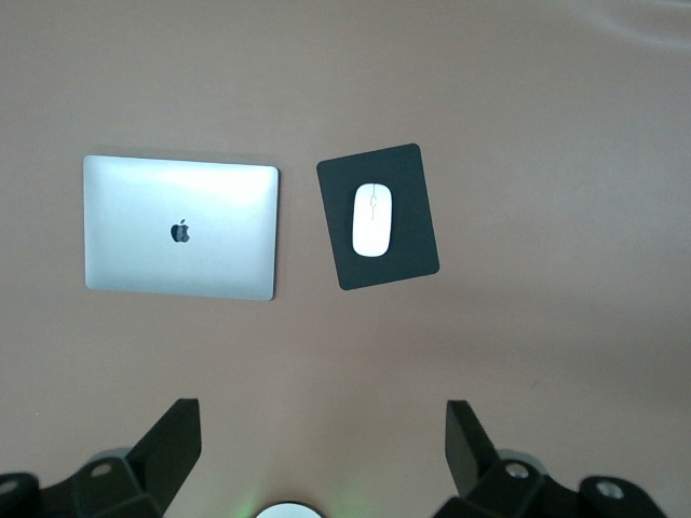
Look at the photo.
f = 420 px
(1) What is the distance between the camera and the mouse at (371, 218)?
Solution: 25.3 in
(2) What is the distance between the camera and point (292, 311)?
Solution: 26.9 in
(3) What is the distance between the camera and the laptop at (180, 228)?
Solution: 25.9 in
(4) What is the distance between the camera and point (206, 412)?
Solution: 27.7 in
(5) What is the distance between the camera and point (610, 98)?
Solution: 25.4 in
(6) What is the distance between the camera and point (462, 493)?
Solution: 4.7 in
